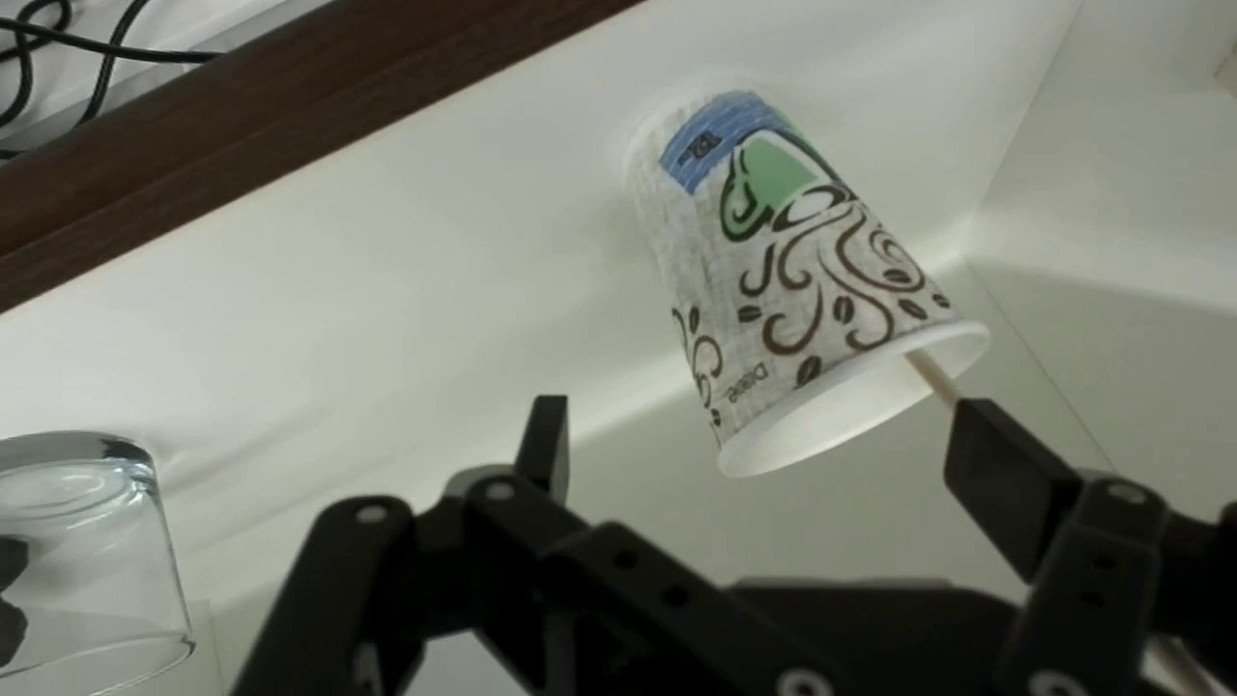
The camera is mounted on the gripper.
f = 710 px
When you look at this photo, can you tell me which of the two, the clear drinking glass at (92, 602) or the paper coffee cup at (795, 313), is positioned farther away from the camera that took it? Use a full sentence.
Comparing how far the clear drinking glass at (92, 602) and the paper coffee cup at (795, 313) are from the camera, the farther is the clear drinking glass.

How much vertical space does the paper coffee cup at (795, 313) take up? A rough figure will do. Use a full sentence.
The paper coffee cup at (795, 313) stands 11 centimetres high.

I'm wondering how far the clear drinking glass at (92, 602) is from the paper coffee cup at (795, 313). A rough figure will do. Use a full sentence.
The distance of the paper coffee cup at (795, 313) from the clear drinking glass at (92, 602) is about 28 centimetres.

